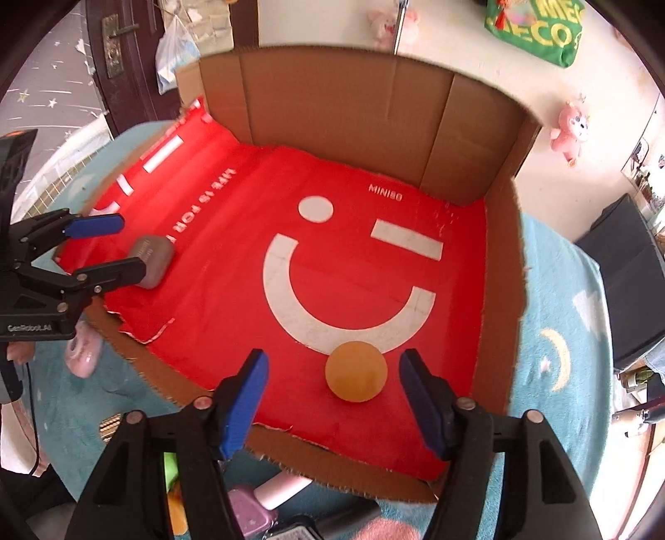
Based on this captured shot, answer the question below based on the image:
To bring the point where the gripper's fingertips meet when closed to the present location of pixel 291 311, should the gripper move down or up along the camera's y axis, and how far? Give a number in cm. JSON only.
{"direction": "up", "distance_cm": 2.0}

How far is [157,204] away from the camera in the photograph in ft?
0.698

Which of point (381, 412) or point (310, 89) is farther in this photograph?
point (310, 89)

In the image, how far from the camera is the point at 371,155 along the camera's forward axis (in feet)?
0.774

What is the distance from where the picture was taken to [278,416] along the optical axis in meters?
0.140

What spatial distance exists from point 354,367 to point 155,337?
0.144 m

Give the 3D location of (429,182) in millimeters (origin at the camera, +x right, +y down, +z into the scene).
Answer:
(98, -107, 231)

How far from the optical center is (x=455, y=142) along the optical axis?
18.2cm

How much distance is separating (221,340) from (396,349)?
4.79 inches

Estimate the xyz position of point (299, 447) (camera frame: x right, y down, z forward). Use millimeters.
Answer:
(-19, 88, 120)

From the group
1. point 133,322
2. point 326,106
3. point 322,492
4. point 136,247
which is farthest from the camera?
point 326,106

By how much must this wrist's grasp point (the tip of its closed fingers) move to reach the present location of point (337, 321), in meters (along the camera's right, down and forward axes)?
(0.002, -0.013, 0.047)

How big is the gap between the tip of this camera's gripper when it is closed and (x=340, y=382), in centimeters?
2.2

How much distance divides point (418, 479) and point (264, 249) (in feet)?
0.658

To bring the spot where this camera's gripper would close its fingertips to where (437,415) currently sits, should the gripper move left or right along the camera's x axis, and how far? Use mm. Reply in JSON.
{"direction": "right", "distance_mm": 33}

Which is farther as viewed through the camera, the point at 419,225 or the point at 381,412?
the point at 419,225

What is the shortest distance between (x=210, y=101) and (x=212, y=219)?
17.7 cm

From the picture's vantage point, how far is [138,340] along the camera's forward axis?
14.0 centimetres

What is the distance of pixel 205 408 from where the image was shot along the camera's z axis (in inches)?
2.78

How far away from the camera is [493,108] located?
0.137 metres

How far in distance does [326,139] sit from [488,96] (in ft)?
0.559

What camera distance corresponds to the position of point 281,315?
0.175m

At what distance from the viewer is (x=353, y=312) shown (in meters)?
0.180

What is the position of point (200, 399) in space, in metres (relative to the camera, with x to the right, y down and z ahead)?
(-0.046, 0.039, 0.074)

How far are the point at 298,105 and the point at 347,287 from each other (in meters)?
0.195

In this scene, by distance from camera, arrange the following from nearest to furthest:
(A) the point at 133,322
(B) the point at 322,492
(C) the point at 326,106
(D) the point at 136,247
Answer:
(B) the point at 322,492 < (A) the point at 133,322 < (D) the point at 136,247 < (C) the point at 326,106

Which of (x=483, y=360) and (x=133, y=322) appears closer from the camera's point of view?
(x=483, y=360)
